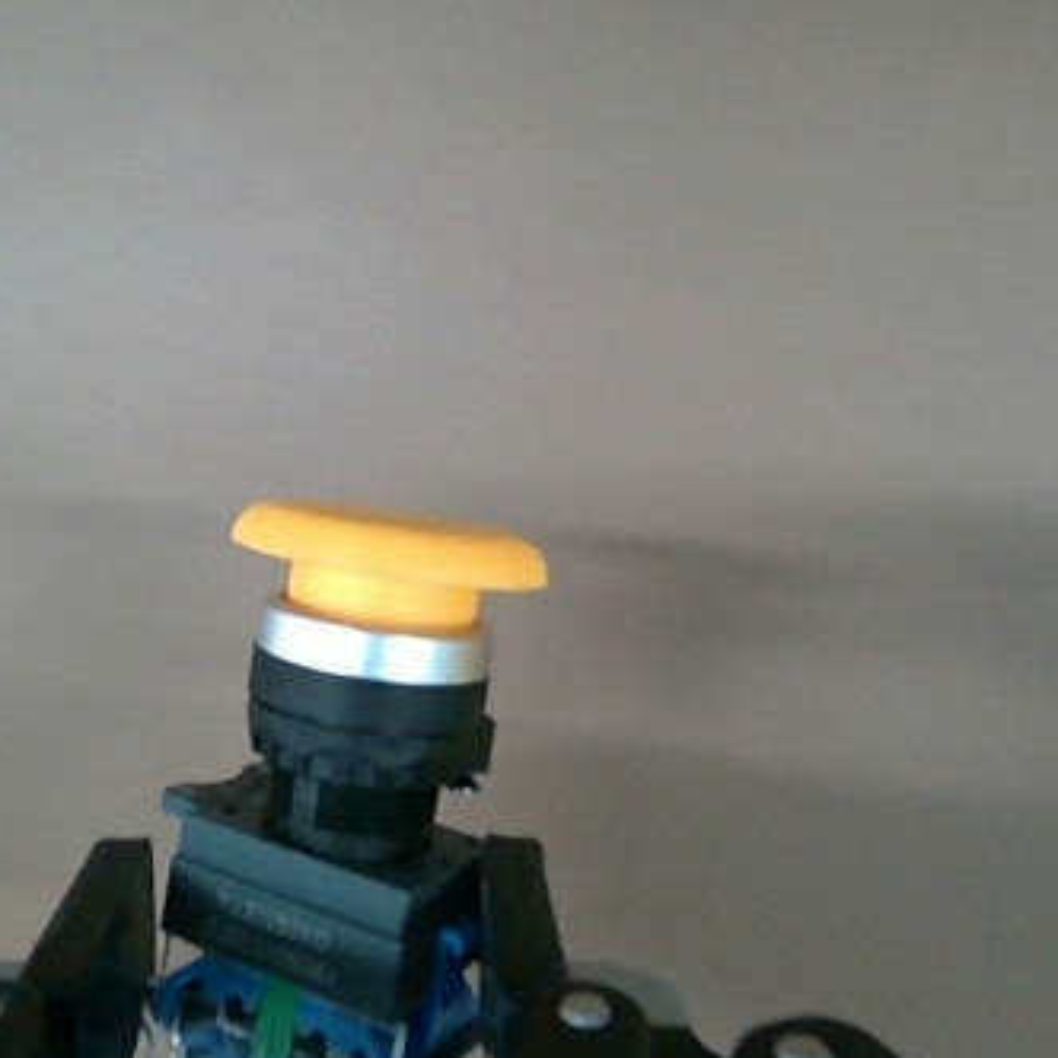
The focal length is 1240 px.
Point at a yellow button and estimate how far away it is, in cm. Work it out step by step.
Location: (377, 568)
Edge pixels: (380, 630), (395, 513)
Size in the image = sqrt((395 - 380)^2 + (630 - 513)^2) = 118 px
Actual size: about 1.4 cm
Depth = focal length * actual size / size in the image = 1240 * 1.4 / 118 = 14.7 cm
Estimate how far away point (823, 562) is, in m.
0.243
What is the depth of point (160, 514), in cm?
26.0
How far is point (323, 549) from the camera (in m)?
0.148
